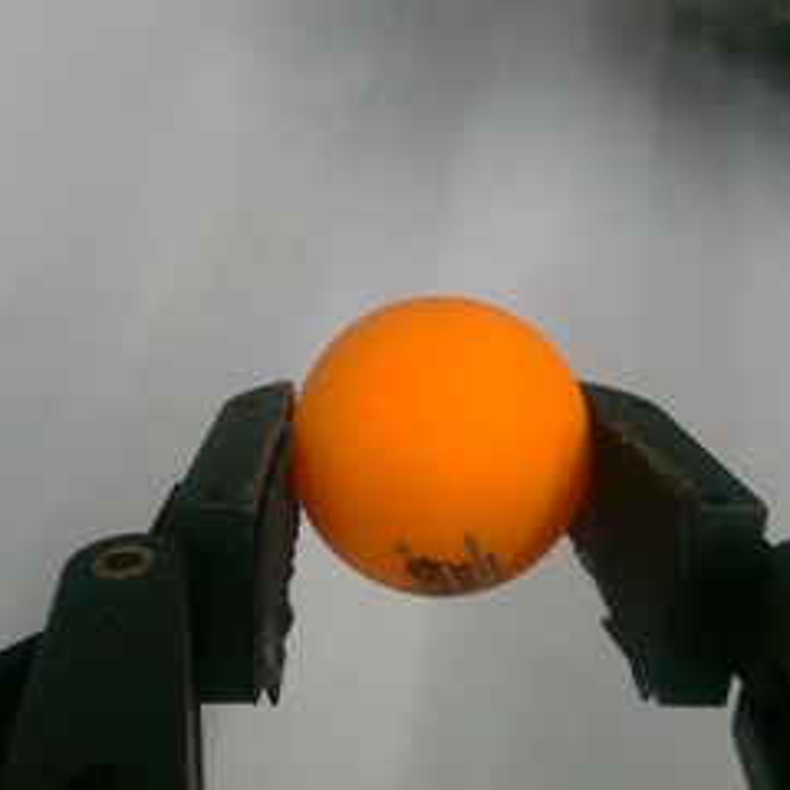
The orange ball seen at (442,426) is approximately 0.033 meters in width.
